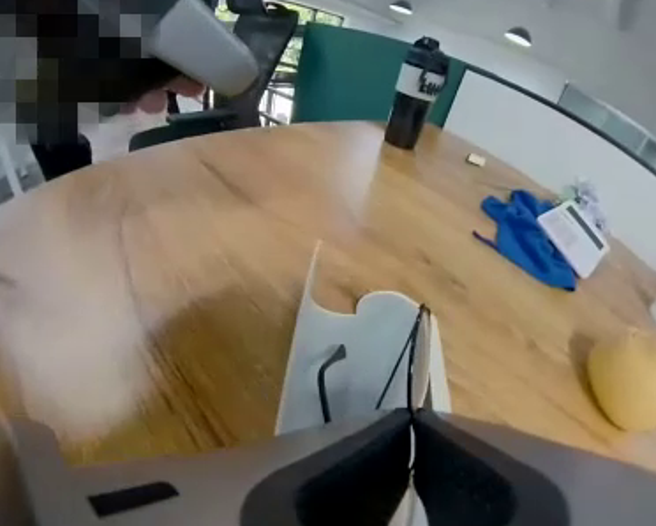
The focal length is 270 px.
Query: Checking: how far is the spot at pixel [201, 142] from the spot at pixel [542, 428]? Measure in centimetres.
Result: 51 cm
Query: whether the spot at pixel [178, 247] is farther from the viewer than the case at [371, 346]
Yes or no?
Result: Yes
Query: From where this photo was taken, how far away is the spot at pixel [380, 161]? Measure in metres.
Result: 0.42 m
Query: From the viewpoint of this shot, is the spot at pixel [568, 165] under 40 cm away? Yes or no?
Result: No
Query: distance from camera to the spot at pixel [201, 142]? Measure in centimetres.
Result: 38 cm
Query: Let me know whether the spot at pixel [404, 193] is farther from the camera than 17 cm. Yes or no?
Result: Yes
